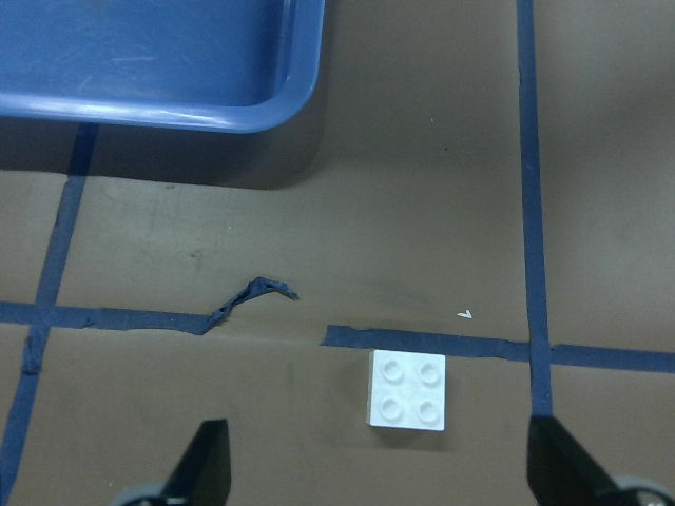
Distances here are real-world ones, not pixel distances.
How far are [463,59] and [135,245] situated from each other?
208 millimetres

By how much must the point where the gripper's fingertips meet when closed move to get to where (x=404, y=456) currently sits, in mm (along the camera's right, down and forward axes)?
(17, 34, 61)

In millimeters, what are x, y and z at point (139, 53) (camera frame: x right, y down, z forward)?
(-112, -112, 274)

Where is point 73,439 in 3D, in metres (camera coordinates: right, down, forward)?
(-0.119, 0.083, 0.218)

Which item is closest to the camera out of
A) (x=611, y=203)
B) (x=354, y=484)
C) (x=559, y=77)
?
(x=354, y=484)

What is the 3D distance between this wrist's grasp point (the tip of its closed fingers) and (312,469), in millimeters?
74

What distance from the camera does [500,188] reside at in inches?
10.28

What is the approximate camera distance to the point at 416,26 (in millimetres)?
288

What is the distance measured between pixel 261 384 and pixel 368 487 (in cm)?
6.6

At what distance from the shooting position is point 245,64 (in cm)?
27.4

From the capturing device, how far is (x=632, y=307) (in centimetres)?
24.6

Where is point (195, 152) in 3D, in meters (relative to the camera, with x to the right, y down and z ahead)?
(-0.076, -0.053, 0.258)

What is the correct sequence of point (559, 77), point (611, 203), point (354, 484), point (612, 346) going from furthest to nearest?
point (559, 77) > point (611, 203) > point (612, 346) > point (354, 484)

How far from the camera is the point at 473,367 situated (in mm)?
234

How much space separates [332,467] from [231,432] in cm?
4.8

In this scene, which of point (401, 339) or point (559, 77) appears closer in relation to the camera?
point (401, 339)

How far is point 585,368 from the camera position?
236 mm

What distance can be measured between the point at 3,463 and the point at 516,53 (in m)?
0.335

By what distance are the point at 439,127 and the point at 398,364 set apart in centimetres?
13.4

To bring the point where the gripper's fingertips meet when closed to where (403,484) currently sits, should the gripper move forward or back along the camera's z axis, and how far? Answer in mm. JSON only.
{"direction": "forward", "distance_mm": 58}

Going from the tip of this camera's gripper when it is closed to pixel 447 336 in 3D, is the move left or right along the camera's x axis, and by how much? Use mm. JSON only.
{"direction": "right", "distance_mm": 41}

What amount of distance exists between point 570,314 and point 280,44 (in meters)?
0.213

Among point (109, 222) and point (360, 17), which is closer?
point (109, 222)

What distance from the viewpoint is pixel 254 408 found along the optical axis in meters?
0.225

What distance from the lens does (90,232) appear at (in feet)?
0.802

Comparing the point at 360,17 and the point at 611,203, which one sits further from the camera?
the point at 360,17

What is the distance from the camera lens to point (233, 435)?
22.1cm
